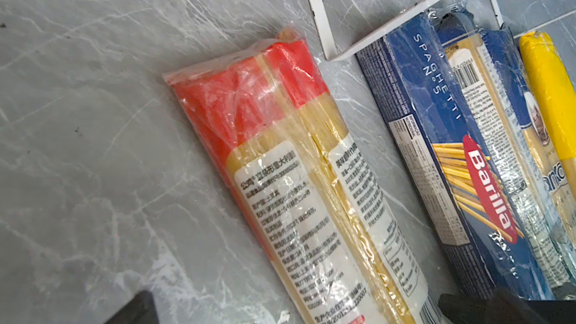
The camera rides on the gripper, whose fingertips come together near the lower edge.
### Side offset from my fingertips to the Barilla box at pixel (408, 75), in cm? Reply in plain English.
Roughly 6.4 centimeters to the right.

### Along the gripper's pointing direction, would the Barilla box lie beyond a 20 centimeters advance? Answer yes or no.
no

